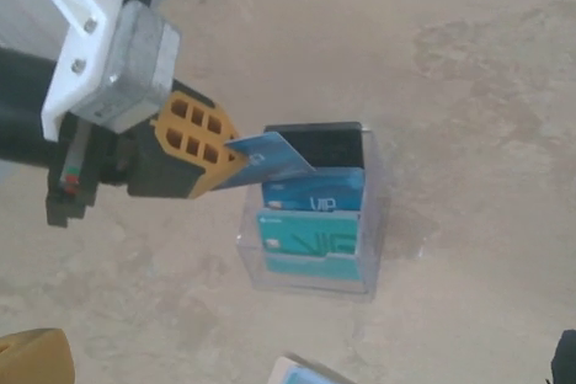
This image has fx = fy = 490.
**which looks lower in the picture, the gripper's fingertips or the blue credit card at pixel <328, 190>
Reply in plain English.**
The gripper's fingertips are lower in the picture.

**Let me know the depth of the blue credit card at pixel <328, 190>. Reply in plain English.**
The photo places the blue credit card at pixel <328, 190> at a depth of 37.8cm.

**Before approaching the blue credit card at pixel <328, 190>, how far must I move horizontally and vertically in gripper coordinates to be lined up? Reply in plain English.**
To line the gripper up with the blue credit card at pixel <328, 190> in its own frame, it should move 1.0cm to the right and 10.6cm down.

